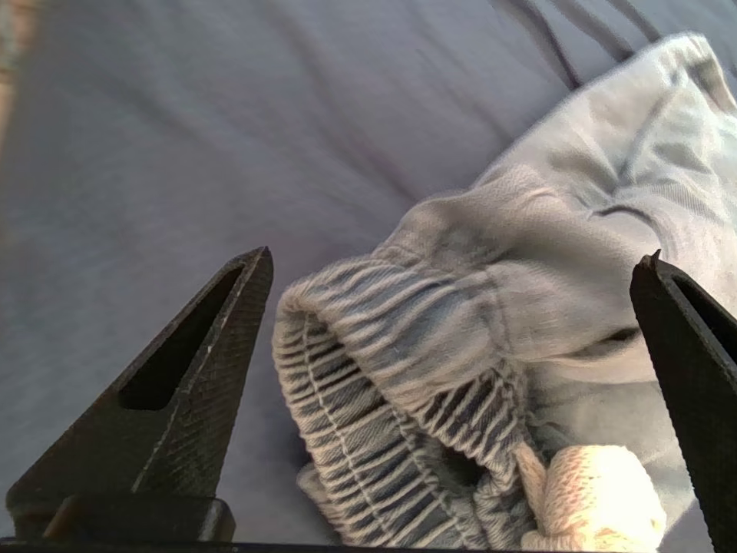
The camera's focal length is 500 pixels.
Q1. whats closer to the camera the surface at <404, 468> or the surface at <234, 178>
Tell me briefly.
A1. The surface at <404, 468>, it seems.

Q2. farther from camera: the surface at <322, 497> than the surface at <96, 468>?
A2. yes

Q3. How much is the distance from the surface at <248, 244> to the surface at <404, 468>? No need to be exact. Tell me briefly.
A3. 11 cm

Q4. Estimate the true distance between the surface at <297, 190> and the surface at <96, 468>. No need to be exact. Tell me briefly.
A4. They're about 17 cm apart.

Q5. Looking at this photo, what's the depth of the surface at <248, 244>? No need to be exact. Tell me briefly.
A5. Roughly 21 cm from the viewpoint.

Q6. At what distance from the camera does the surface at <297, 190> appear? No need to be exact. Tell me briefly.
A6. 23 cm.

